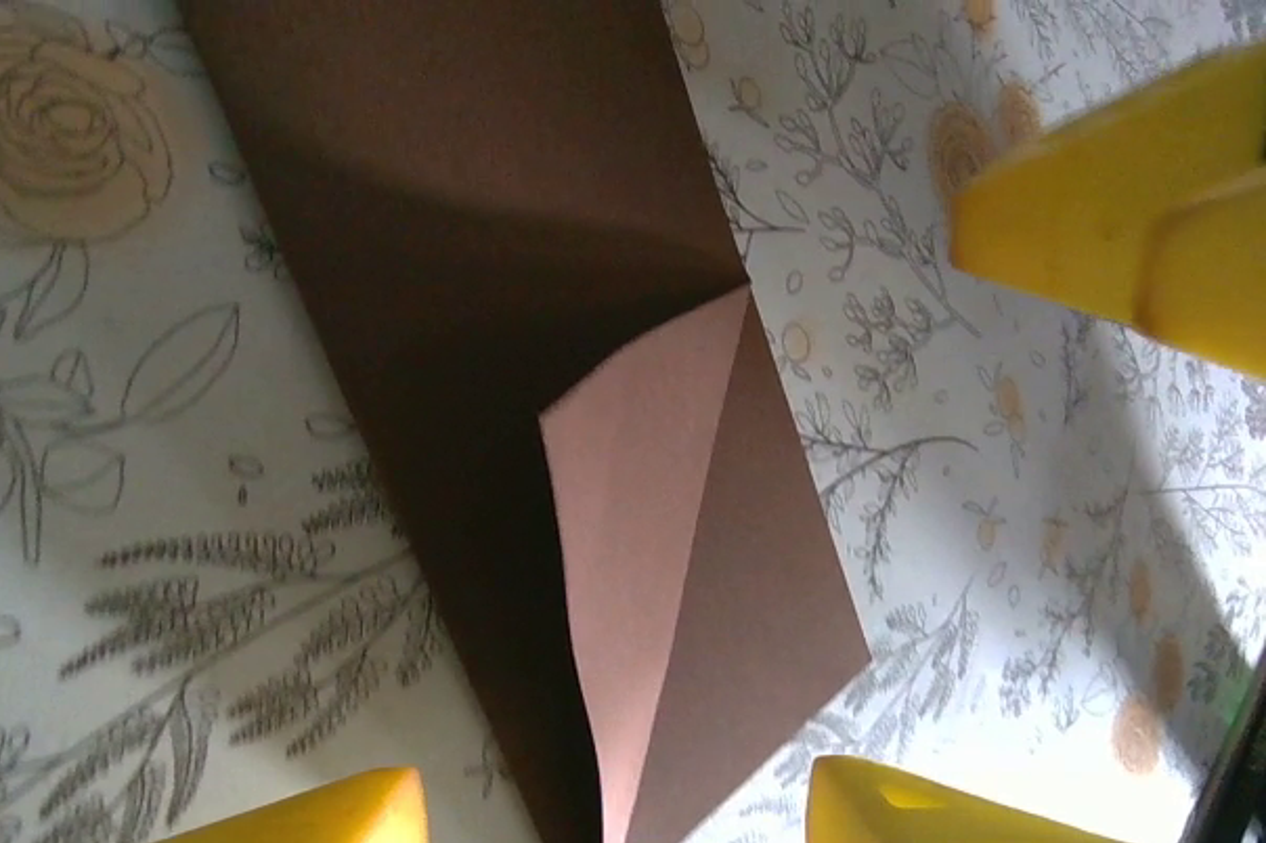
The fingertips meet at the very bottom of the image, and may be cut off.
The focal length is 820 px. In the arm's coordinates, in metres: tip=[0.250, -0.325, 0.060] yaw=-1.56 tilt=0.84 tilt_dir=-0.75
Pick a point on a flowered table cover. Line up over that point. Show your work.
Flowered table cover: pixel (183, 630)
Where the gripper would land: (449, 751)
Gap right in the image ≈ -0.039 m
Gap up in the image ≈ 0.020 m
Image right, in the arm's axes = (cos(yaw), sin(yaw)) = (cos(-1.56), sin(-1.56)) = (0.011, -1.000)
Image up, in the arm's axes = (-sin(yaw), cos(yaw)) = (1.000, 0.011)
Move = gap right × image right + gap up × image up = -0.039 × (0.011, -1.000) + 0.020 × (1.000, 0.011) = (0.020, 0.039) m
Target = tip + move = (0.250, -0.325) + (0.020, 0.039) = (0.270, -0.286) m
Distance to move = √(0.020² + 0.039²) = 0.044 m
Already lined up (within 0.02 m)? 0.044 ≥ 0.02, so no
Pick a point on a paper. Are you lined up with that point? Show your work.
Paper: pixel (485, 187)
Where the gripper would land: (449, 751)
Gap right in the image ≈ 0.003 m
Gap up in the image ≈ 0.093 m
Image right, in the arm's axes = (cos(yaw), sin(yaw)) = (cos(-1.56), sin(-1.56)) = (0.011, -1.000)
Image up, in the arm's axes = (-sin(yaw), cos(yaw)) = (1.000, 0.011)
Move = gap right × image right + gap up × image up = 0.003 × (0.011, -1.000) + 0.093 × (1.000, 0.011) = (0.093, -0.002) m
Target = tip + move = (0.250, -0.325) + (0.093, -0.002) = (0.343, -0.327) m
Distance to move = √(0.093² + (-0.002)²) = 0.093 m
Lined up (within 0.02 m)? 0.093 ≥ 0.02, so no
